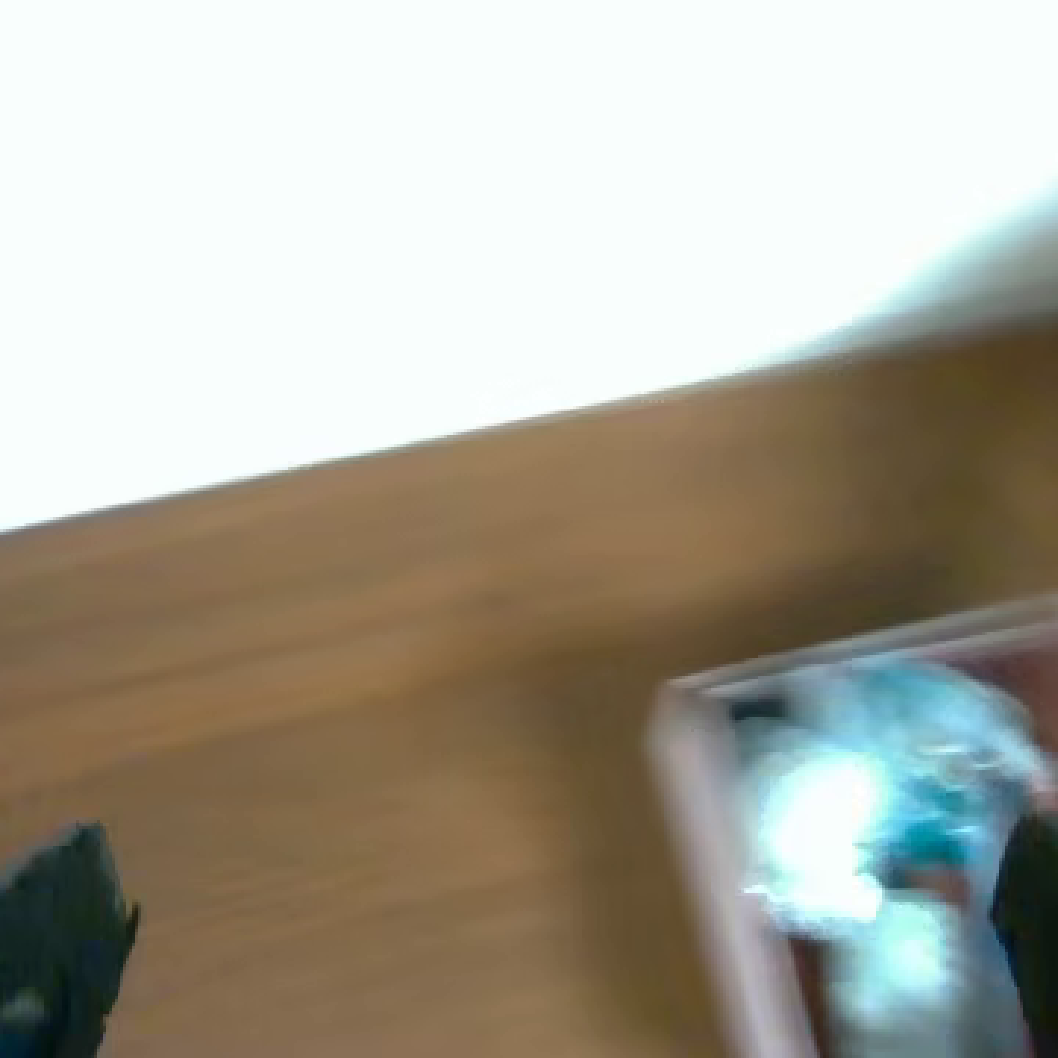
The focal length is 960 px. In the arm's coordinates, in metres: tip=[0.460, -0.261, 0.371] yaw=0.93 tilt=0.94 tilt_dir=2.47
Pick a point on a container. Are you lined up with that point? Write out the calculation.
Container: at (1035, 645)
Where the gripper would land, going straight down: (542, 997)
Offset right in the image ≈ 0.234 m
Offset up in the image ≈ 0.152 m
Image right, in the arm's axes = (cos(yaw), sin(yaw)) = (cos(0.93), sin(0.93)) = (0.598, 0.802)
Image up, in the arm's axes = (-sin(yaw), cos(yaw)) = (-0.802, 0.598)
Move = offset right × image right + offset up × image up = 0.234 × (0.598, 0.802) + 0.152 × (-0.802, 0.598) = (0.018, 0.279) m
New position = tip + move = (0.460, -0.261) + (0.018, 0.279) = (0.478, 0.018) m
Length of the move = √(0.018² + 0.279²) = 0.280 m
Lined up (within 0.02 m)? 0.280 ≥ 0.02, so no
